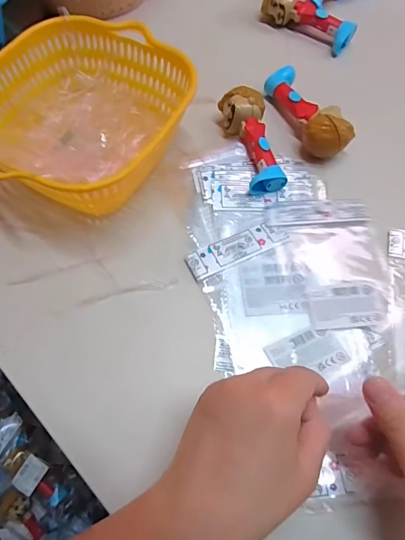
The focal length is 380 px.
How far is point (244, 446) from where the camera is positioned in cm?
19.3

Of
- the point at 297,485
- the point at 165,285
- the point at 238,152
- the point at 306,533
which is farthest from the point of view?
the point at 238,152

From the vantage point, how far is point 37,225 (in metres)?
0.371

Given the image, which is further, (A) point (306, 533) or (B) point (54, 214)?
(B) point (54, 214)

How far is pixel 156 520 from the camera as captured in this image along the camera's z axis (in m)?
0.196

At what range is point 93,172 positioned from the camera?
0.356m

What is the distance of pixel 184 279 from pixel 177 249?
1.33 inches

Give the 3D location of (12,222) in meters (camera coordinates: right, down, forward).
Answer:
(-0.191, -0.048, 0.370)

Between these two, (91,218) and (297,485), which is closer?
(297,485)

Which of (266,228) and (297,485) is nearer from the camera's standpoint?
(297,485)

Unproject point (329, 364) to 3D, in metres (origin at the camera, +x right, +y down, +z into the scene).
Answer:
(0.103, 0.077, 0.312)

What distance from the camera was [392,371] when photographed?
0.318 meters

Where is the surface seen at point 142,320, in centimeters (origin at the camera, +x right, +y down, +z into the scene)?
(-5.3, 4.5, 33.0)

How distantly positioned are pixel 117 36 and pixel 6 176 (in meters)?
0.202

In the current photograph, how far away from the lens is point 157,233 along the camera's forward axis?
0.369 m

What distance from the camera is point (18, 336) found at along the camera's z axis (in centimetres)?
31.4

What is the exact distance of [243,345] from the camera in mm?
322

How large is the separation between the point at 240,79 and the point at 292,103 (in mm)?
221

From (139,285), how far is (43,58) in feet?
0.889

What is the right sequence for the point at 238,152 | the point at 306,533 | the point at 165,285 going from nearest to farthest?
1. the point at 306,533
2. the point at 165,285
3. the point at 238,152

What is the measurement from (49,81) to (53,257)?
0.211m

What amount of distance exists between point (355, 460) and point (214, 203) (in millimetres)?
249

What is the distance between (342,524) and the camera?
26.8 centimetres
